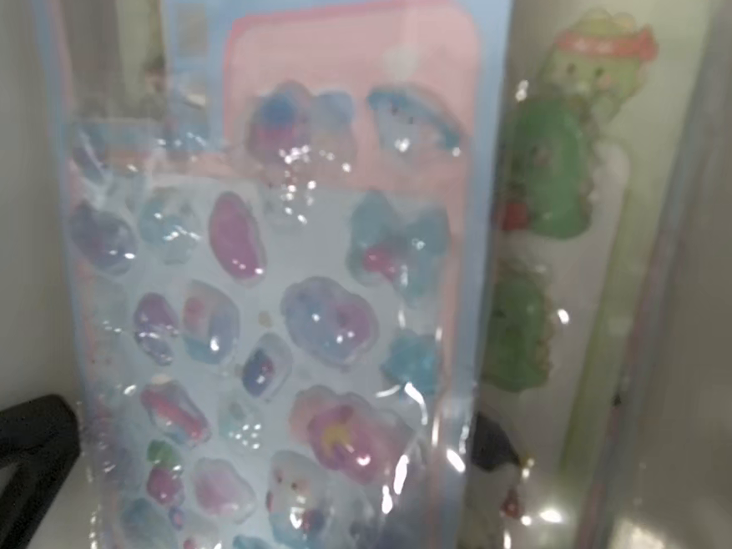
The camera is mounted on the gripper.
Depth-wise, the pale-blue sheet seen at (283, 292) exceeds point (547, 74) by 2 centimetres.
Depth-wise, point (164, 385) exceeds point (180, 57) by 2 centimetres.
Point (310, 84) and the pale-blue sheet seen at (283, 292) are 3 centimetres apart.
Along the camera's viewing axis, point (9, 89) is 10 centimetres out.
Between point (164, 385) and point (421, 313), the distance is 6 centimetres.
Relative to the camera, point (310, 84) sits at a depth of 9 centimetres.
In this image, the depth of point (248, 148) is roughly 9 centimetres.
